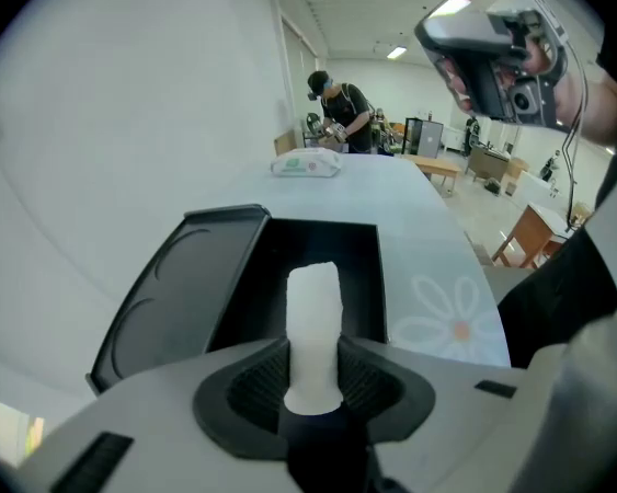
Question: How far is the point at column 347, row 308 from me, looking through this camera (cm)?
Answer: 17.1 cm

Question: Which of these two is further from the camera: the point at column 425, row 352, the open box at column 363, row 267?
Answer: the open box at column 363, row 267

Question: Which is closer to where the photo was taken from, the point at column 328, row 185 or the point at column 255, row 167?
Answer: the point at column 328, row 185

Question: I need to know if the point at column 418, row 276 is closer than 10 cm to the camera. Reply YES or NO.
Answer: NO

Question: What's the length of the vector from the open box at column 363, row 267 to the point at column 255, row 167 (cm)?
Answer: 54.9 cm

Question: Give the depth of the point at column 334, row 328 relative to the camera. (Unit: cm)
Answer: 9.9 cm

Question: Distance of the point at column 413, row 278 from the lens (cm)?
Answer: 18.6 cm

